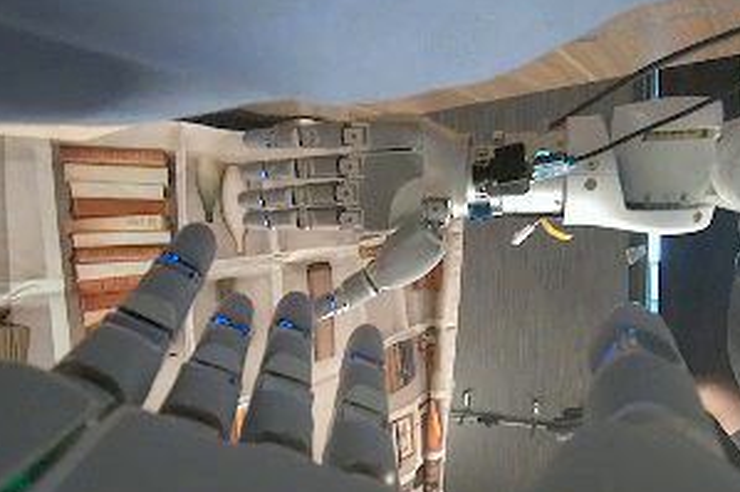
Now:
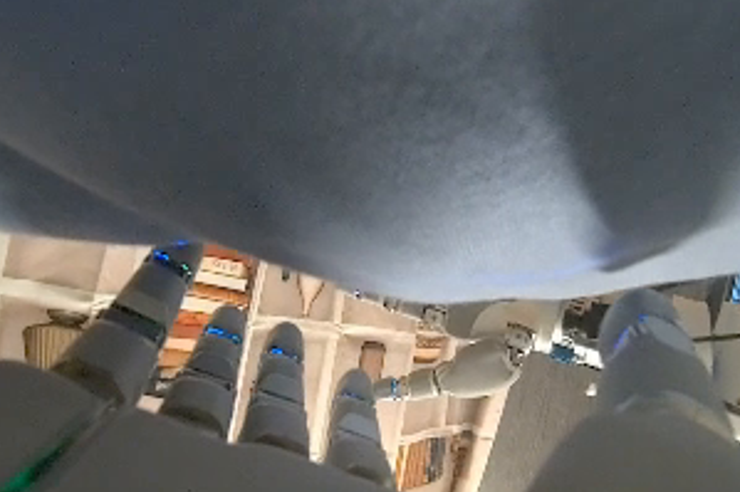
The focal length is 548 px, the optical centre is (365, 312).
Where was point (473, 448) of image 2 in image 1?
[440, 341]
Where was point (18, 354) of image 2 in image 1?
out of view
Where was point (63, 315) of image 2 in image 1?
out of view
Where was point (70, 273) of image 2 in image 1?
out of view
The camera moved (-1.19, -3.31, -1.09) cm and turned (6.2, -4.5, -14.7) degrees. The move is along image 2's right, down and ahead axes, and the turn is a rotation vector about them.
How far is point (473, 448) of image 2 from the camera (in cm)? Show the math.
Same point in image 1: (440, 341)
Lens distortion: small, but non-square pixels can throw off triangulation
Estimated depth ≈ 136.8 cm
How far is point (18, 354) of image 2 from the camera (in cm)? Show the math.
Same point in image 1: out of view, so can't triangulate
Estimated depth ≈ 59.4 cm
